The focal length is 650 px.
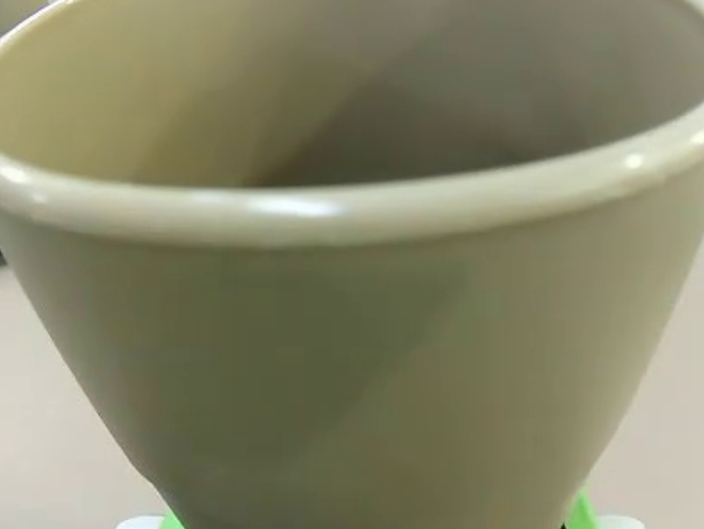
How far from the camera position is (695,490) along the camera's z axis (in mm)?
193

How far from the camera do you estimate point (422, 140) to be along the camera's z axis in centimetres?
11.4

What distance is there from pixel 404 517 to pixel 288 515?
1.4 centimetres

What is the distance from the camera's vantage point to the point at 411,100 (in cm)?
11.1

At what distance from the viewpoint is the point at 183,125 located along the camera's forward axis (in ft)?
0.341

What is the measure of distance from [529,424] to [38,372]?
0.257 metres

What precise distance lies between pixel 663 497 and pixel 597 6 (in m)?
0.175

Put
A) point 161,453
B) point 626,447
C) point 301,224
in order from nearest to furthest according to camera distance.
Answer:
point 301,224 < point 161,453 < point 626,447

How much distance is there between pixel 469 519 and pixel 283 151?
0.073 metres

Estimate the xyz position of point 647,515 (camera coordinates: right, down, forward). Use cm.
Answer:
(9.8, 8.3, 18.9)

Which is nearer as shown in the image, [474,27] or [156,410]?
[156,410]

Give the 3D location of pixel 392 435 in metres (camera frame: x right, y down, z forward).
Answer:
(0.004, 0.016, 0.061)

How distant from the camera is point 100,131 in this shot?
0.090m

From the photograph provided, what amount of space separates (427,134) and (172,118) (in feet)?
0.145

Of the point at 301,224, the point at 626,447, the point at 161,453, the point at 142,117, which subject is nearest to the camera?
the point at 301,224

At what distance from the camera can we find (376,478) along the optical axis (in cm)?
6.5

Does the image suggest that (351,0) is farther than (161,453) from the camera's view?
Yes

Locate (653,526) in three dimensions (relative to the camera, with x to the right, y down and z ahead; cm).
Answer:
(9.9, 8.6, 18.6)

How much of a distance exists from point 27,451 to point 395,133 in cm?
20.6

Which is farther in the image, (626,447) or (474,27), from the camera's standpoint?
(626,447)

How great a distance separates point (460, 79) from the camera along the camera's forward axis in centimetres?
10.6

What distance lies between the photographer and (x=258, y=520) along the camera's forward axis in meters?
0.074

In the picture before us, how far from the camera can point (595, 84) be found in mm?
88
